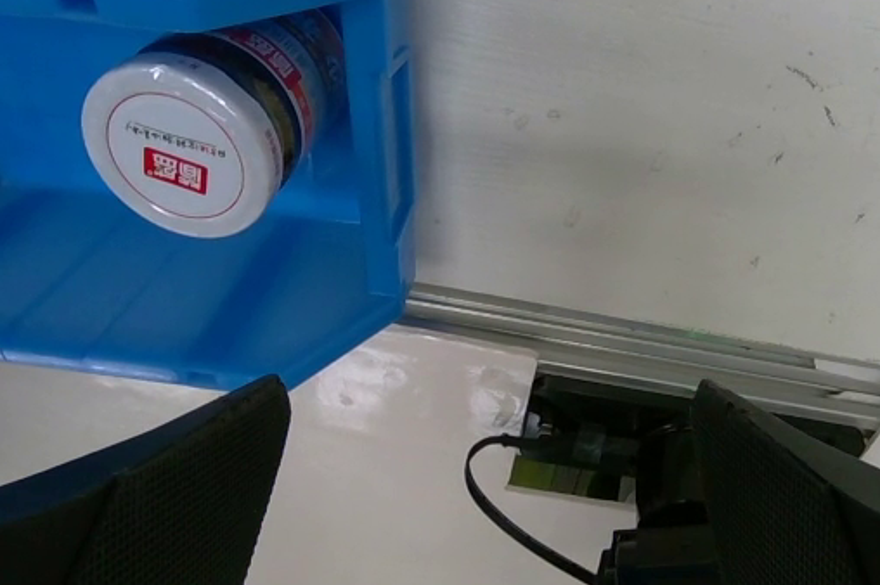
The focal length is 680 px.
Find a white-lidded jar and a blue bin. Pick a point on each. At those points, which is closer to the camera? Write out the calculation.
White-lidded jar: at (198, 128), depth ≈ 20.6 cm
Blue bin: at (75, 284), depth ≈ 29.5 cm
Compare the depths: 20.6 < 29.5
Answer: white-lidded jar
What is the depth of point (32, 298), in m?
0.287
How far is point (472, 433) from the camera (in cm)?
43.4
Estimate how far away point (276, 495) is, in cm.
50.7
